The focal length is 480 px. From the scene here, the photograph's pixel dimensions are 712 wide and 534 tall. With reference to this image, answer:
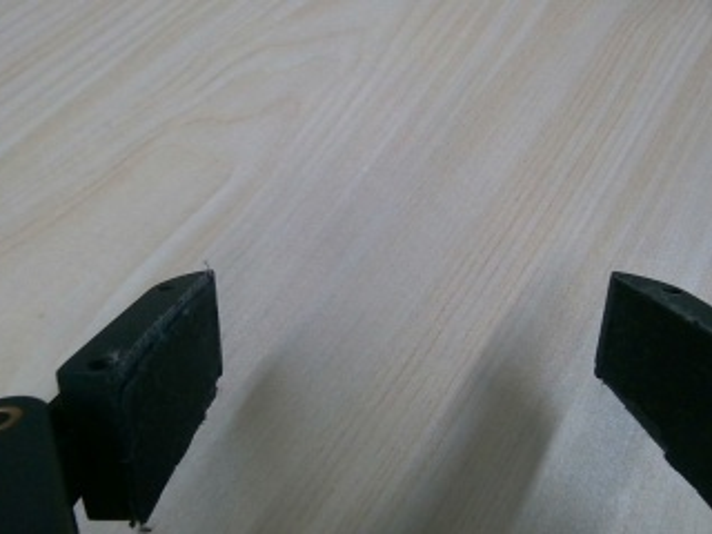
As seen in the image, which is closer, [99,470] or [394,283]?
[99,470]

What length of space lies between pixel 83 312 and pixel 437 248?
0.309 ft

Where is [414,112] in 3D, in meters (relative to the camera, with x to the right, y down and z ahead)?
(0.019, -0.048, 0.151)

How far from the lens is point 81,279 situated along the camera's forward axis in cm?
12.9

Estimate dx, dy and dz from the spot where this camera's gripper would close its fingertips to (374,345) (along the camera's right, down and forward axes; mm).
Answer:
(-8, 12, 8)

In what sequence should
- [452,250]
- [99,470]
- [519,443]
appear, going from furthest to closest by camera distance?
1. [452,250]
2. [519,443]
3. [99,470]

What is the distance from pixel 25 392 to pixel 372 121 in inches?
4.64

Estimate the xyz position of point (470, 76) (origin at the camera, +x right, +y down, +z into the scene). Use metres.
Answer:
(0.037, -0.062, 0.157)

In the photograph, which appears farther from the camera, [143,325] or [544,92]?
[544,92]

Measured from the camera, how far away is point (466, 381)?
0.117 meters

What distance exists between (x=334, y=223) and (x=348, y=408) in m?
0.050

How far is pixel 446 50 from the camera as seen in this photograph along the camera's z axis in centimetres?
16.2

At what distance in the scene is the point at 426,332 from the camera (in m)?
0.122

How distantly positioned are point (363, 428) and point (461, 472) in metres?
0.024

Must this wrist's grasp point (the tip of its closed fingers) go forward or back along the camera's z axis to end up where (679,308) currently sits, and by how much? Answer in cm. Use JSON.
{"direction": "back", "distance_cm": 3.8}

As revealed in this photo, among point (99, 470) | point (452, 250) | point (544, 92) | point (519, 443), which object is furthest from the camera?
point (544, 92)

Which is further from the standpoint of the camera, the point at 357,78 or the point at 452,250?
the point at 357,78

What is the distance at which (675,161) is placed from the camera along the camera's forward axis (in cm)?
14.3

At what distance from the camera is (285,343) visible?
0.121 m

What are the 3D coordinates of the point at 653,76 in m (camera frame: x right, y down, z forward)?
(0.098, -0.063, 0.156)

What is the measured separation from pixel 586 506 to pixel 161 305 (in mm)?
99

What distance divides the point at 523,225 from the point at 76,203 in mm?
127

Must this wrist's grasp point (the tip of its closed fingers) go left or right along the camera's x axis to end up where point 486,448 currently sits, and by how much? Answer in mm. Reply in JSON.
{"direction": "right", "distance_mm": 18}

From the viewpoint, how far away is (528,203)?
13.7cm

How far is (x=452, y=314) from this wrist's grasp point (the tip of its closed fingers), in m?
0.017

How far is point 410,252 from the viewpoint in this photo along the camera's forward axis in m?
0.131

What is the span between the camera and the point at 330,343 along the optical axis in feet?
0.397
